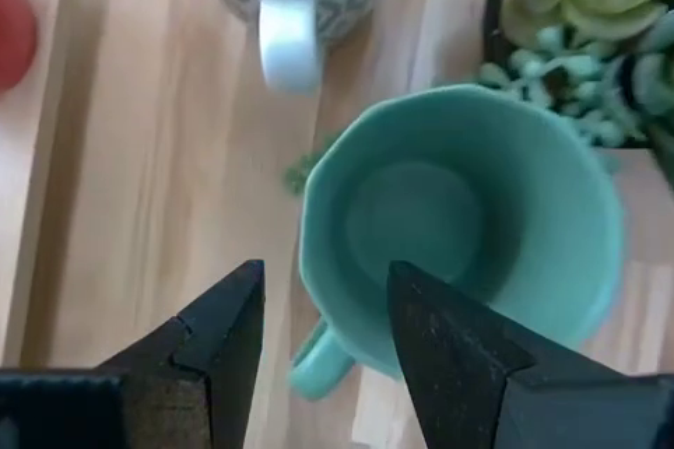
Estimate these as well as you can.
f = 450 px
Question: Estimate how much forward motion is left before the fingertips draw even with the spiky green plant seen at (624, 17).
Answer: around 5.5 centimeters

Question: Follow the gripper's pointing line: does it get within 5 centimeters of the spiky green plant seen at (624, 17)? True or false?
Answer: false

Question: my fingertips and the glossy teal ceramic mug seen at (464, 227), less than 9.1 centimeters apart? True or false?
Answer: false

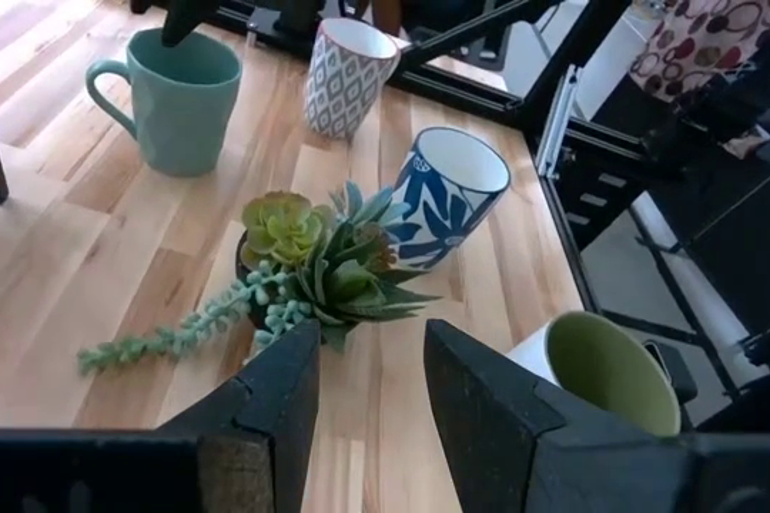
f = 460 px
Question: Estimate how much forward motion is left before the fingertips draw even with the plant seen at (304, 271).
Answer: around 15.6 centimeters

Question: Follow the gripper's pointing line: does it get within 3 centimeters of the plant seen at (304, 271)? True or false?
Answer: false

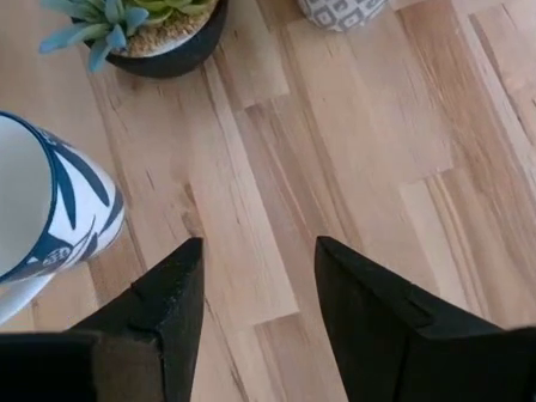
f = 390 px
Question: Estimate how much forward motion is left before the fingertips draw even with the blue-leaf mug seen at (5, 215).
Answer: around 10.3 centimeters

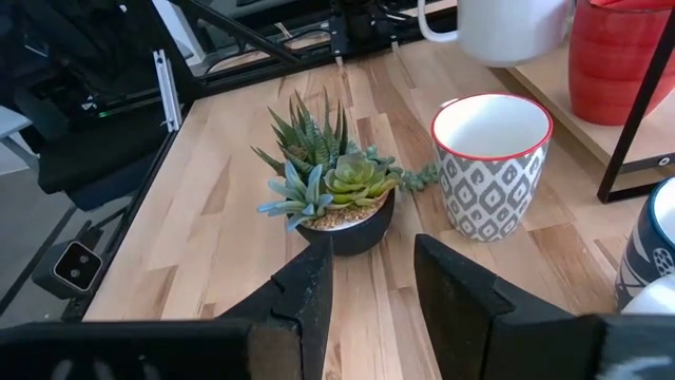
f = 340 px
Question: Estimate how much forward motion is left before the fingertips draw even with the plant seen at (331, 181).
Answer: around 18.1 centimeters

